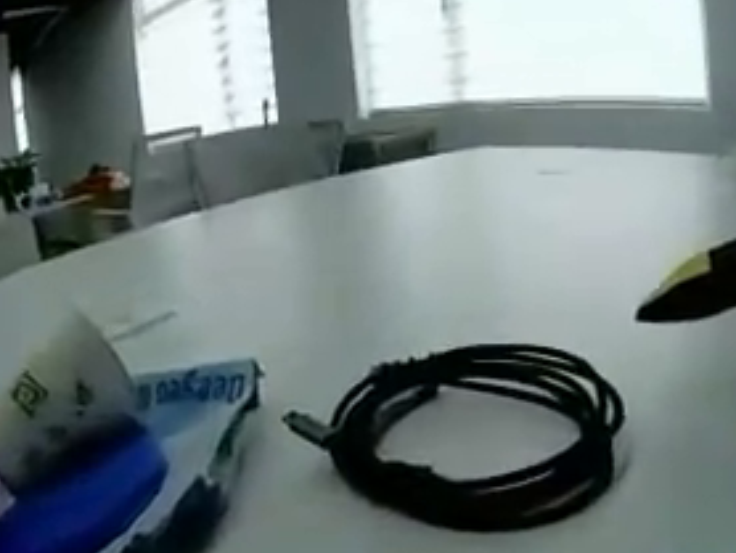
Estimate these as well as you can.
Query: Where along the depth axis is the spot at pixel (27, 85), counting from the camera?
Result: 545.1 cm
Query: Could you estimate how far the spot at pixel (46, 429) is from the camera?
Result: 21.9 cm
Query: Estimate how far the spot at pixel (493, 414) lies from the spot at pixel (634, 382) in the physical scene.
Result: 8.0 cm
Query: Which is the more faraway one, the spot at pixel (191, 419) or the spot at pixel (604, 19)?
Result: The spot at pixel (604, 19)
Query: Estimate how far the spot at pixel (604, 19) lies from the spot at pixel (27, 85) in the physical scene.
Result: 619.8 cm
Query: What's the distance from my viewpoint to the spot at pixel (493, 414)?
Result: 26.2 cm
